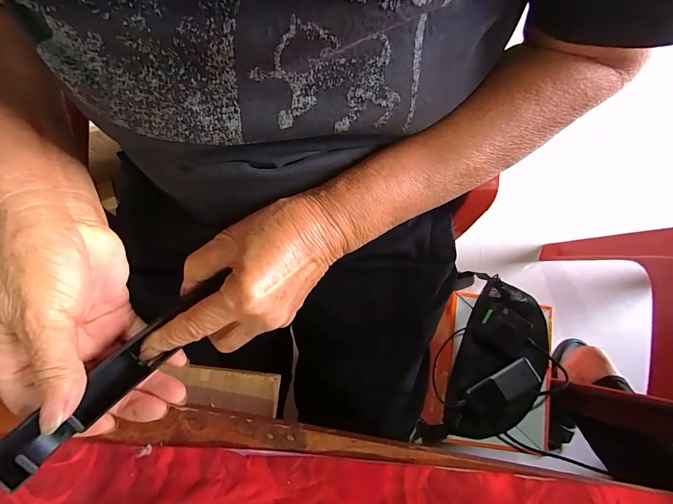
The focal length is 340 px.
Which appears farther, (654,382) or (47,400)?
(654,382)

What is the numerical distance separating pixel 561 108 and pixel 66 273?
0.312 metres

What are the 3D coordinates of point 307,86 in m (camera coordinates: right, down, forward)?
(-0.016, -0.092, 0.186)

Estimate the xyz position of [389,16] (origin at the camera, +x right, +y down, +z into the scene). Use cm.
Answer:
(2.3, -10.2, 14.6)

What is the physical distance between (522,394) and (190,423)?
53.6cm

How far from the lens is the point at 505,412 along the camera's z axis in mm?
571

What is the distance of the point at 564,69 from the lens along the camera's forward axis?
208 millimetres

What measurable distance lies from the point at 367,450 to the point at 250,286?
0.172m

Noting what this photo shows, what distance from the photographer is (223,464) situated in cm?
26.4

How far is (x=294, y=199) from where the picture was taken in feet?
0.769

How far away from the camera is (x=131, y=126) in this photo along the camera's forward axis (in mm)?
200

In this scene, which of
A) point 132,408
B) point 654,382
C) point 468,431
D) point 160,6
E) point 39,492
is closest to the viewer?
point 160,6

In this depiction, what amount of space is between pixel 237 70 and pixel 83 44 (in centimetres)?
9.0

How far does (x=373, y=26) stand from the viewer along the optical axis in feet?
0.485

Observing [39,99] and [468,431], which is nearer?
[39,99]

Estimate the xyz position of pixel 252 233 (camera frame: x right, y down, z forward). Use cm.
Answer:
(-5.5, -1.2, 22.2)

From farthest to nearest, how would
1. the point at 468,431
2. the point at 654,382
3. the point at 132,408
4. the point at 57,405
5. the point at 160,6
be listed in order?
1. the point at 468,431
2. the point at 654,382
3. the point at 132,408
4. the point at 57,405
5. the point at 160,6

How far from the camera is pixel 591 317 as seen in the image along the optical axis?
806 mm

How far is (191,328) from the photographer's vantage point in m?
0.211

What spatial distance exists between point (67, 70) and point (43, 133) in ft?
0.216

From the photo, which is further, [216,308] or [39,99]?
[39,99]

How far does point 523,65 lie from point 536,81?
15 mm

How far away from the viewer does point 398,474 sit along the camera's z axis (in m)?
0.265
